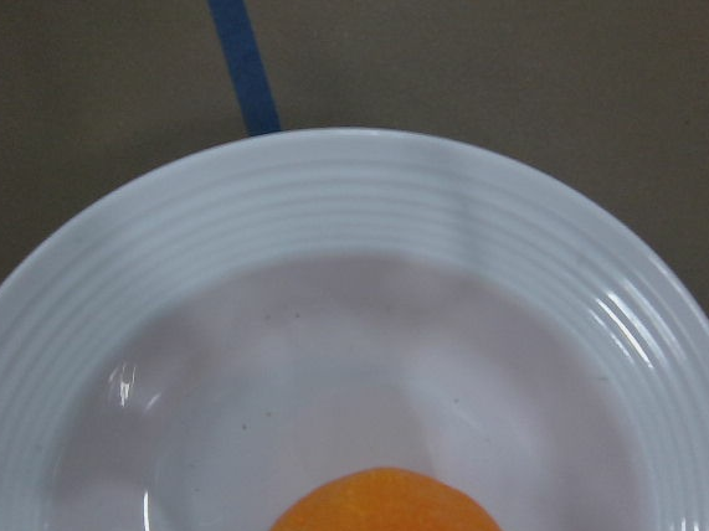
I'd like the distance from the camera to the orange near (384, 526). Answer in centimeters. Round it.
around 13 centimeters

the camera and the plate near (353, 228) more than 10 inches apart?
no

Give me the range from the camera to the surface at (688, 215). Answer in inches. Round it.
around 7 inches

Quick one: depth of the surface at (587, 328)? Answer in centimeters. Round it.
around 16 centimeters

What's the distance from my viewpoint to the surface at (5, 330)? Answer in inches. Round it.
around 5 inches

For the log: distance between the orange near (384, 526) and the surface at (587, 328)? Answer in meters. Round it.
around 0.07 meters

